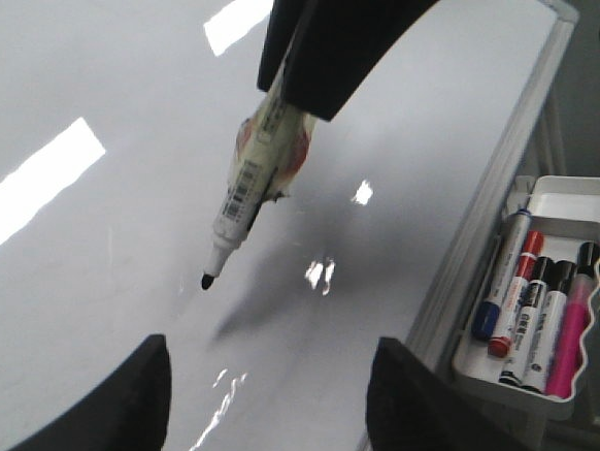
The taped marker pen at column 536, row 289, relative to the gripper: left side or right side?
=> Right
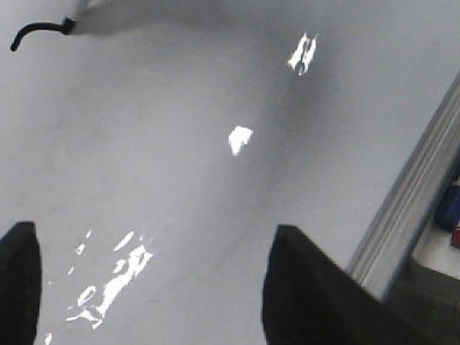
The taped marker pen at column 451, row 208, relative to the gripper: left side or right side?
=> Right
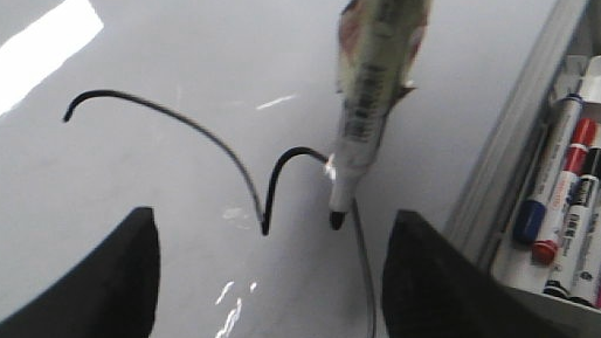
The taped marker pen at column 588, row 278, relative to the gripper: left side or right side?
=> Right
